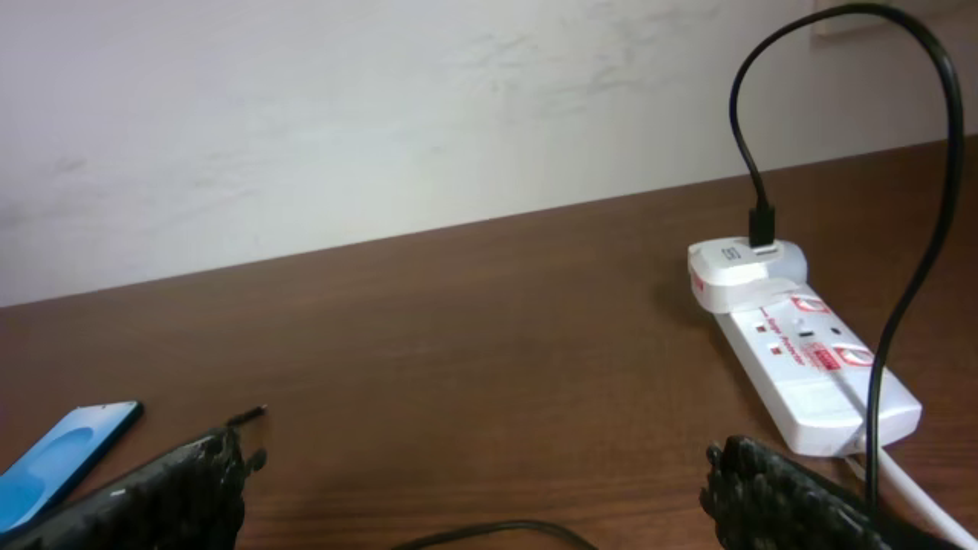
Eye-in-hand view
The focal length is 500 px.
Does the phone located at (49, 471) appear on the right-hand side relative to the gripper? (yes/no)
No
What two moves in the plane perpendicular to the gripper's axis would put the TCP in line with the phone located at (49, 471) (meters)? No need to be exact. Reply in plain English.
Aligning the claw with the phone located at (49, 471) in the gripper frame takes 0.33 m to the left and 0.22 m down.
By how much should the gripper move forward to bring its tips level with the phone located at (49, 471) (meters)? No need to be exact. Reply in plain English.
Along the gripper's pointing direction, the phone located at (49, 471) lies ahead of the fingertips by 0.20 m.
